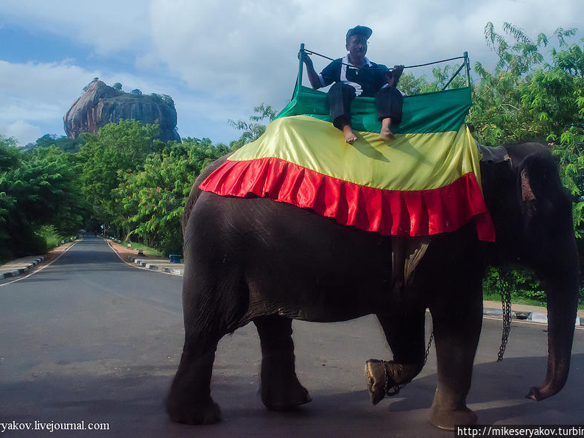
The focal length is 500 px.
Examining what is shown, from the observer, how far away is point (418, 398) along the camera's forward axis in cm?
367

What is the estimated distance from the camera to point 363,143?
9.62ft

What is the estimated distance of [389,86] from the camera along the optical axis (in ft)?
9.98

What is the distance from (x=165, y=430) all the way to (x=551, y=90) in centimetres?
911

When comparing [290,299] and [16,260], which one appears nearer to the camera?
[290,299]

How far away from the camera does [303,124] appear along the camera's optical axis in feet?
9.81

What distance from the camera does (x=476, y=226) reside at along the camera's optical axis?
2.74 meters

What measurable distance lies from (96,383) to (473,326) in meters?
2.82

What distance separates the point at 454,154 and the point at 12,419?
10.2 ft

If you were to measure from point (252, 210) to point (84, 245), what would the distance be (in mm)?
43667

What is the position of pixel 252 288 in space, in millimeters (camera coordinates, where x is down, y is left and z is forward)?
(403, 230, 2857)

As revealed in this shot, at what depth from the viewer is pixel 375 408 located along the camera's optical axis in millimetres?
3396

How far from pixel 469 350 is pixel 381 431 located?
71cm

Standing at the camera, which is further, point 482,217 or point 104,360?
point 104,360

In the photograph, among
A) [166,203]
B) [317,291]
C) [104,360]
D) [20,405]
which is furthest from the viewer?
[166,203]

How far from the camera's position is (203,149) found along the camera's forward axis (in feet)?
72.4

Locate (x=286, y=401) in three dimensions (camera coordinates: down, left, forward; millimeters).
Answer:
(1210, 40, 3289)

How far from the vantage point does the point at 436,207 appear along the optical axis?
2717 mm

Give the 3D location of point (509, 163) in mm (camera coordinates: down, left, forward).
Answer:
(-333, -1291, 2985)

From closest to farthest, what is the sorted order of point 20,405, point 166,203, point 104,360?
point 20,405, point 104,360, point 166,203

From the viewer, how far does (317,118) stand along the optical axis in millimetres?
3114

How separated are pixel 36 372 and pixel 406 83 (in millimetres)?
13129

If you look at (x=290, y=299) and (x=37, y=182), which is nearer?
(x=290, y=299)
